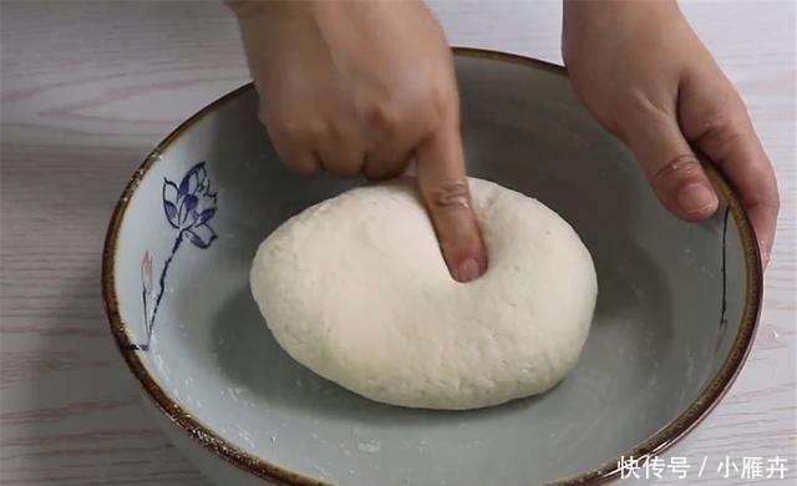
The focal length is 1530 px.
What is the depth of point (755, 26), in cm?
81.2
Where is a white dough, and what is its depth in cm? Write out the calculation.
Location: (414, 305)
Edge pixels: (252, 283), (593, 310)
Apparent size = √((593 - 252)² + (310 - 283)²) = 342 px
Real size ≈ 13.5 cm
Distance = focal length · real size / apparent size = 1530 · 13.5 / 342 = 60.4 cm
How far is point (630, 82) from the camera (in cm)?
64.1
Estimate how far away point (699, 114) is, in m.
0.630
